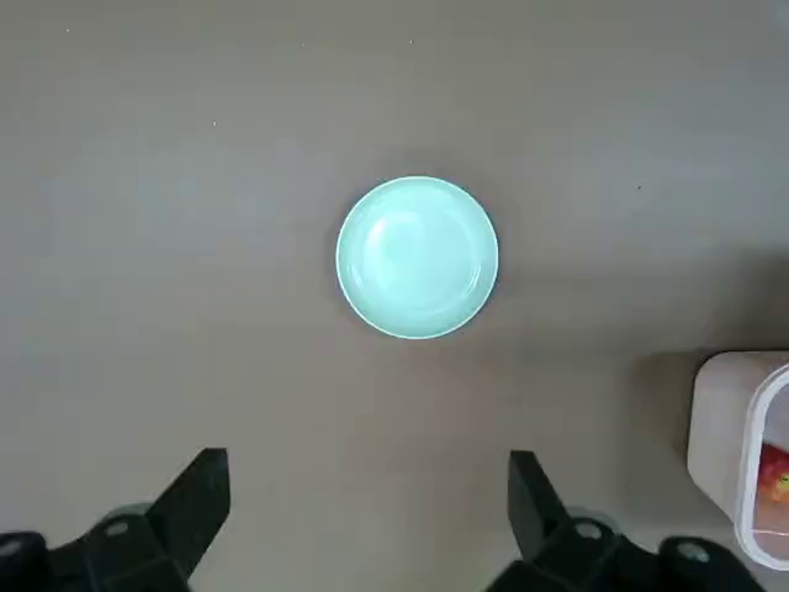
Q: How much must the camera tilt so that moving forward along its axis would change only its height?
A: 7°
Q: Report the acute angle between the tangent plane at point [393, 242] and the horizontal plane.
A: 3°
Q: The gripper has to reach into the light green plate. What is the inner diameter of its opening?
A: 18.3 cm
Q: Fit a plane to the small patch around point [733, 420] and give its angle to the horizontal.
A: 79°
